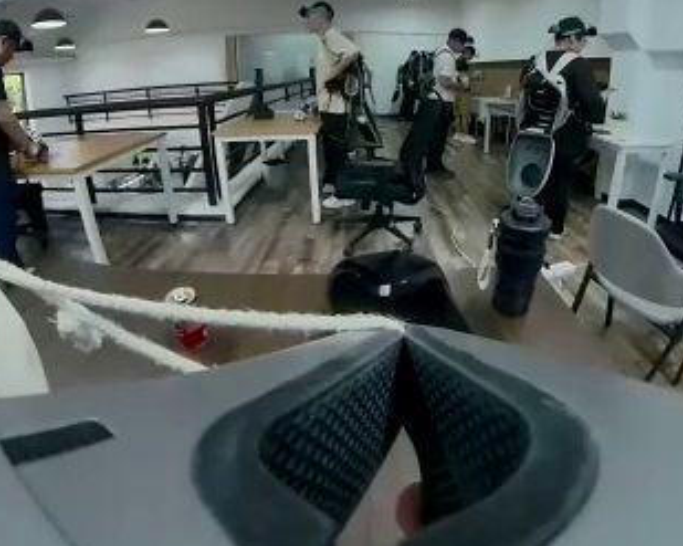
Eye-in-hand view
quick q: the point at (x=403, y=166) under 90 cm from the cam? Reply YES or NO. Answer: NO
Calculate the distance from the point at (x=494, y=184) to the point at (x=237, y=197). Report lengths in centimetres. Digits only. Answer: 250.5
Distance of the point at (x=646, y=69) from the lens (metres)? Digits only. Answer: 1.625
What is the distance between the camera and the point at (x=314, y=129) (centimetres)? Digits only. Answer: 230.1
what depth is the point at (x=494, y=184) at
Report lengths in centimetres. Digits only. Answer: 309.8
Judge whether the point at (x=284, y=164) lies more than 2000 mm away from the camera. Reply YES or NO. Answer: YES
